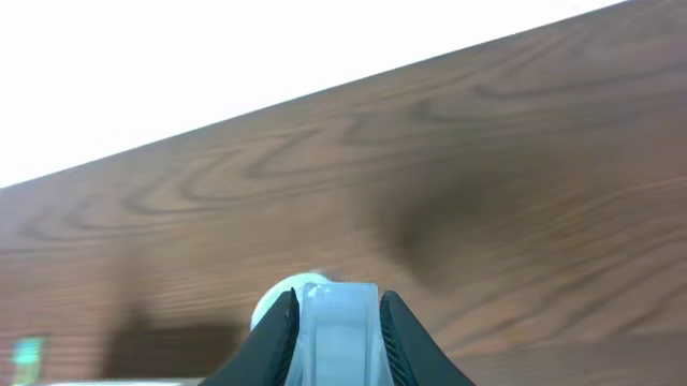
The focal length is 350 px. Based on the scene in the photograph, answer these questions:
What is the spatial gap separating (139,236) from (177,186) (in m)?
0.084

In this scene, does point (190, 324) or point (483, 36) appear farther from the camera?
point (483, 36)

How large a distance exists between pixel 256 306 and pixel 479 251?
242 mm

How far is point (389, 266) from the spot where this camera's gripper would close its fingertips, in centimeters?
27.2

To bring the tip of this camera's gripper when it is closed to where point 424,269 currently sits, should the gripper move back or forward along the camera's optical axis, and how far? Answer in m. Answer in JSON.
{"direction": "forward", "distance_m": 0.253}

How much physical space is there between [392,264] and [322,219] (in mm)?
97

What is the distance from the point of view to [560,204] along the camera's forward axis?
1.099 ft

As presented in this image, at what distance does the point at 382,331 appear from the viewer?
0.084 metres

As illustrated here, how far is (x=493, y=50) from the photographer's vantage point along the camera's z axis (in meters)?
0.430

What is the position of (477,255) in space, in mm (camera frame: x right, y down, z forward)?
(133, 63, 338)

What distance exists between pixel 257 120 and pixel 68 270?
33.9cm

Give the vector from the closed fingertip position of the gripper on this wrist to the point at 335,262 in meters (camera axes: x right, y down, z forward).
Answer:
(-0.005, 0.042, 0.283)

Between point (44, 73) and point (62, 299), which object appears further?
point (62, 299)

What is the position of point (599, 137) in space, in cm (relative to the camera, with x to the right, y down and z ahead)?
(26.3, -5.5, 35.0)

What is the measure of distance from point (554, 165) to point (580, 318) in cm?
14.8

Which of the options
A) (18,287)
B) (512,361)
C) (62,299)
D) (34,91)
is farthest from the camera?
(18,287)

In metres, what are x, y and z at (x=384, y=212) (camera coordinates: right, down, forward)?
(0.049, 0.024, 0.384)

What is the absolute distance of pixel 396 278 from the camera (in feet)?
1.154

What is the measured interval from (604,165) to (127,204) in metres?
0.595

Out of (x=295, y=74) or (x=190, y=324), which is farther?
(x=295, y=74)

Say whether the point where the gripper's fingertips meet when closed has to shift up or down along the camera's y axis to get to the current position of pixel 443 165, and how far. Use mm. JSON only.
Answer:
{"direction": "up", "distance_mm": 64}

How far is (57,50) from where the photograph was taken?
379 millimetres

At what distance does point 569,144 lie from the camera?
14.03 inches

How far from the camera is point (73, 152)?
545 millimetres

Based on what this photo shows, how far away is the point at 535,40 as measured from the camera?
419 mm

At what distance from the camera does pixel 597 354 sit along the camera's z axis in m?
0.280

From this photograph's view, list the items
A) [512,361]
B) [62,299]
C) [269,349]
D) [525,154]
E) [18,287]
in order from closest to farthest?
[269,349]
[512,361]
[525,154]
[62,299]
[18,287]
